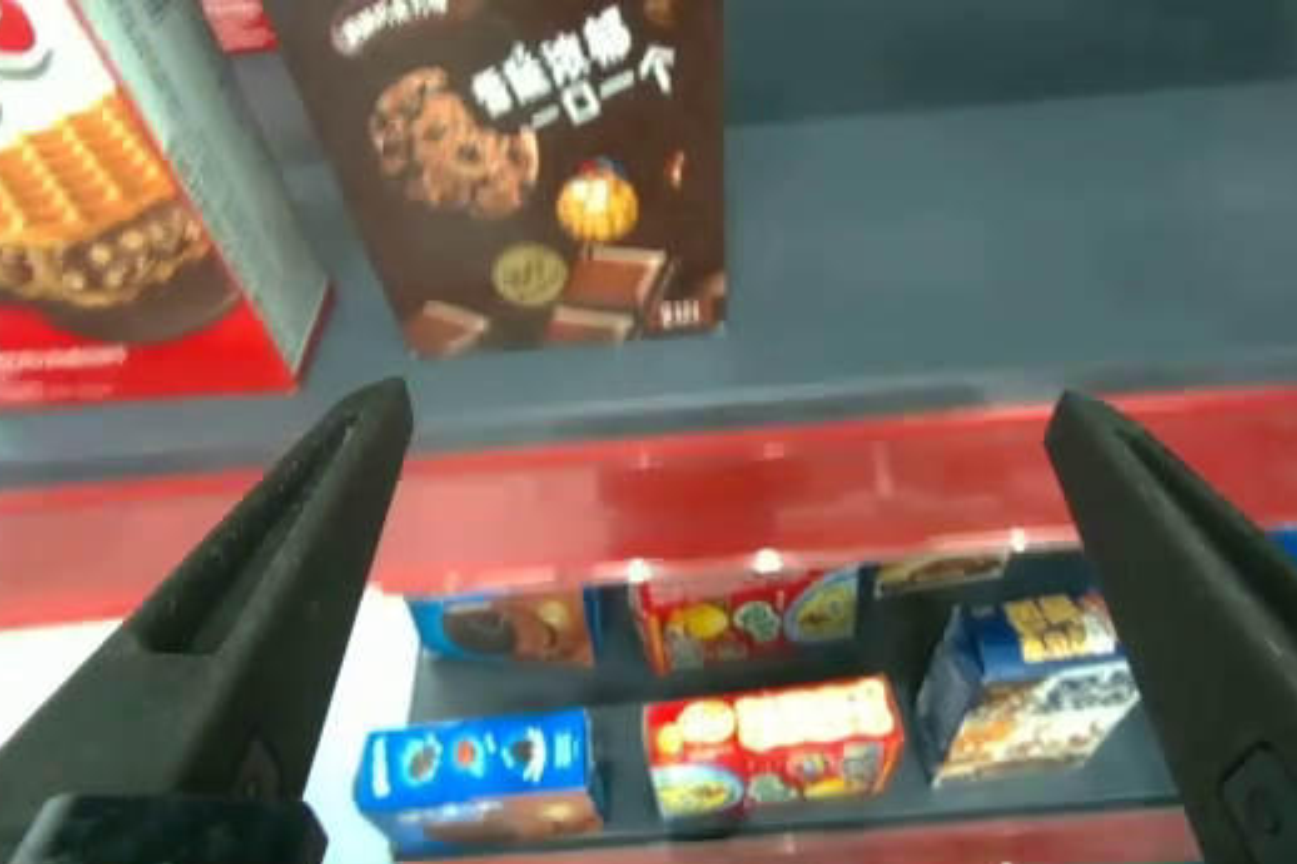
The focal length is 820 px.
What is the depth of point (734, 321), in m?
0.220
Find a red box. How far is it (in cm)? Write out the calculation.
Pixel: (777, 747)
Edge pixels: (649, 765), (902, 732)
Size in the image = sqrt((902 - 649)**2 + (765 - 732)**2) = 255 px
Physical size ~ 13.7 cm
Distance = focal length * physical size / size in the image = 820 * 13.7 / 255 = 44.1 cm
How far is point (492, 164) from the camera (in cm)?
17.4
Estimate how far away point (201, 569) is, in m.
0.086
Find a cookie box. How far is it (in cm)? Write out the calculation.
Pixel: (471, 785)
Edge pixels: (357, 799), (595, 768)
Size in the image = sqrt((595 - 357)**2 + (799 - 768)**2) = 240 px
Physical size ~ 12.7 cm
Distance = focal length * physical size / size in the image = 820 * 12.7 / 240 = 43.4 cm
